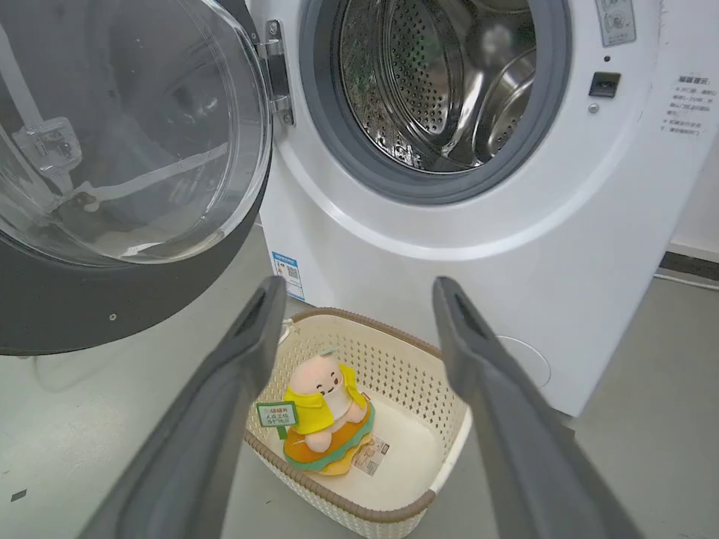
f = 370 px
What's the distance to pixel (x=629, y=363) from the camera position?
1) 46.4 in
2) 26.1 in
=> 2
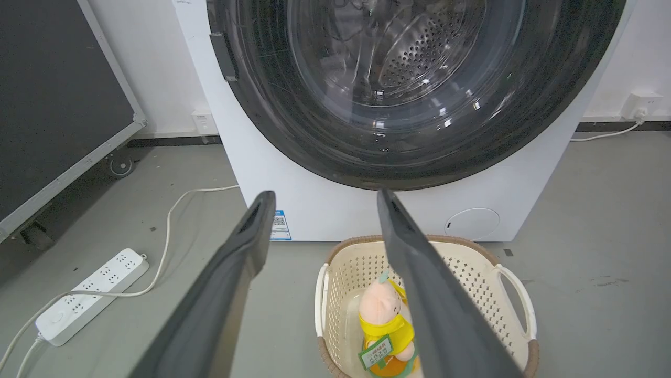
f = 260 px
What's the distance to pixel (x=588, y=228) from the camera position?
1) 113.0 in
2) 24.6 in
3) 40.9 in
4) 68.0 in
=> 2
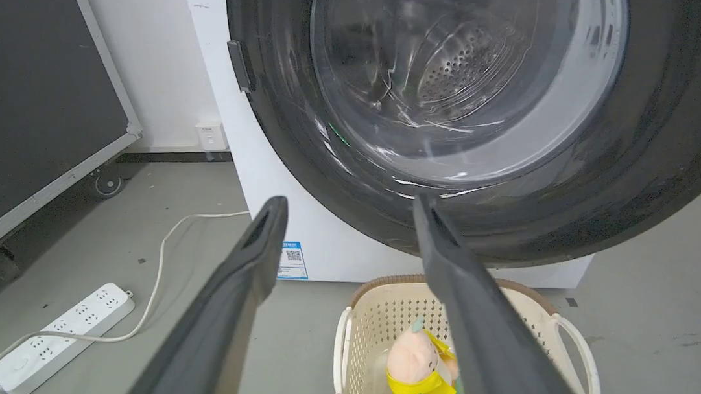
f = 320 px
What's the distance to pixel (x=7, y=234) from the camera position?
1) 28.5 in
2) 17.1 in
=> 1
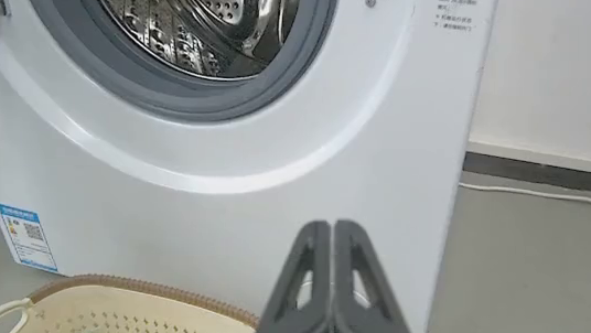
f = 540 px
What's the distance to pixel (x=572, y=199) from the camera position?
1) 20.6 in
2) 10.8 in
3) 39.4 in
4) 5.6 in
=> 3
